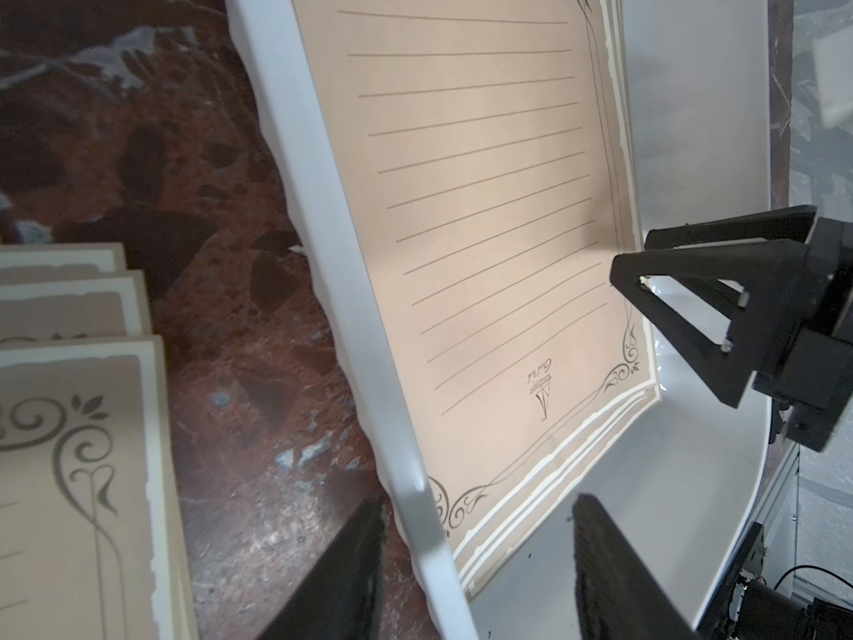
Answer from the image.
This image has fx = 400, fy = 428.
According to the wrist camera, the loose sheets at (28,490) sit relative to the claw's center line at 0.4 centimeters up.
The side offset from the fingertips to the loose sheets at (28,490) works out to 11.1 centimeters to the left.
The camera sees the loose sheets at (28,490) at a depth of 9.7 centimeters.
